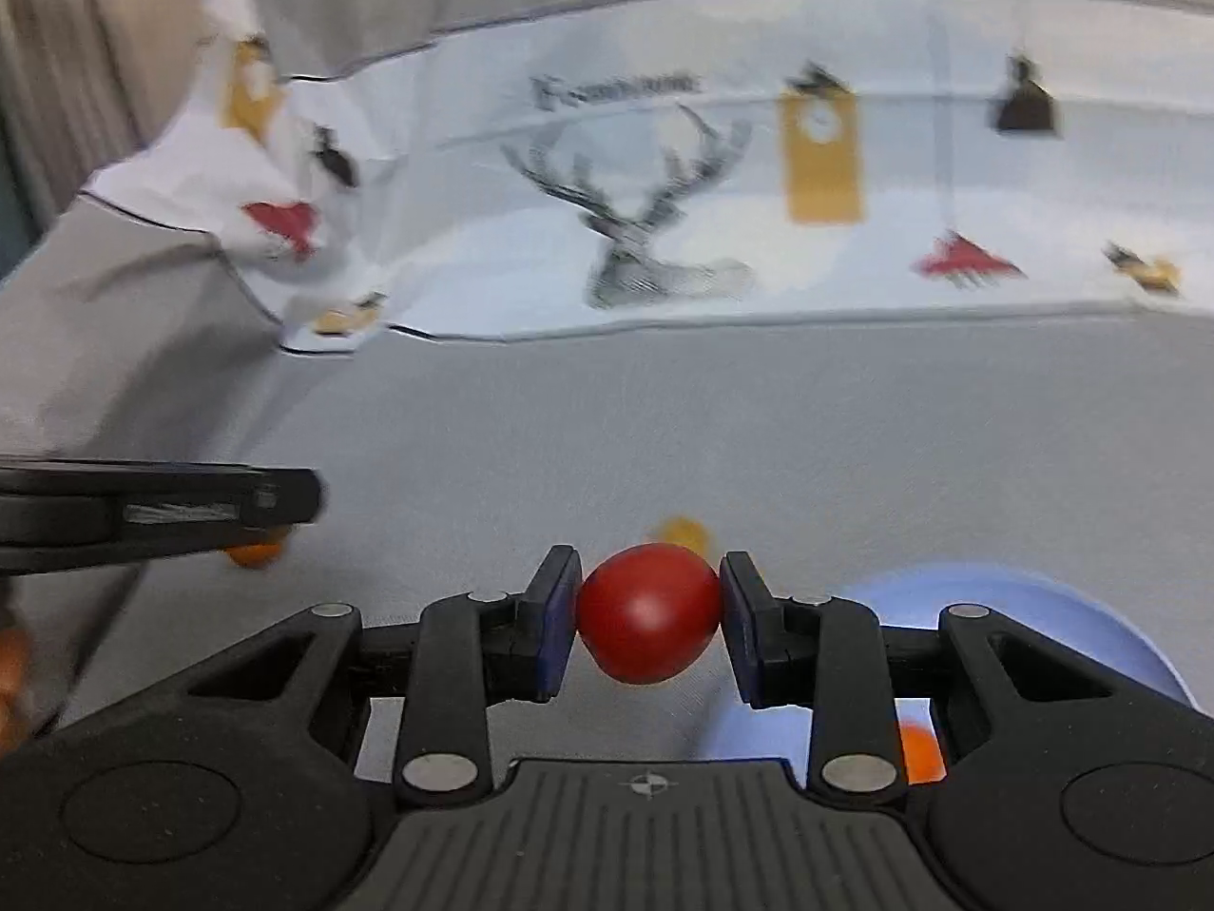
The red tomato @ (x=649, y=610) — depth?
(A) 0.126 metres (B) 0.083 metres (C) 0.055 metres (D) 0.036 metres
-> (A) 0.126 metres
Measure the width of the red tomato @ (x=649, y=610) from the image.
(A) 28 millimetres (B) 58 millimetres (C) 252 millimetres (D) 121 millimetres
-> (A) 28 millimetres
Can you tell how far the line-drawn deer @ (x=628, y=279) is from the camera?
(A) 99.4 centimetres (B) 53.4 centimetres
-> (B) 53.4 centimetres
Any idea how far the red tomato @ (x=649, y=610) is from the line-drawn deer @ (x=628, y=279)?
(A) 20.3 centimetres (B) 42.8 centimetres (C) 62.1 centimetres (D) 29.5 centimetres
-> (B) 42.8 centimetres
